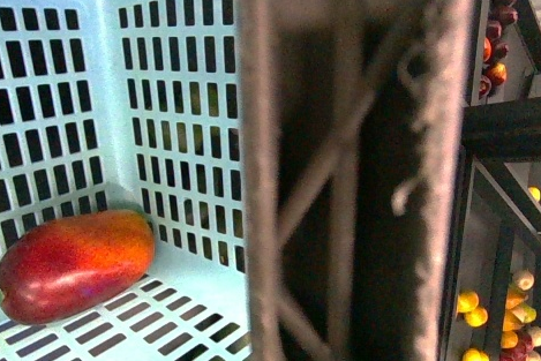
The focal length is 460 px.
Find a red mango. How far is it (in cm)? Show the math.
Pixel: (73, 267)
Endpoints: (54, 219), (92, 306)
Size in the image = √((92 - 54)² + (306 - 219)²) = 95 px
Real size ≈ 6.0 cm
Distance from the camera = focal length × real size / size in the image = 460 × 6.0 / 95 = 29.1 cm
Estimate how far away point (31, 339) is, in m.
0.282
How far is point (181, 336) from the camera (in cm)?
28.6
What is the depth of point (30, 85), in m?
0.277
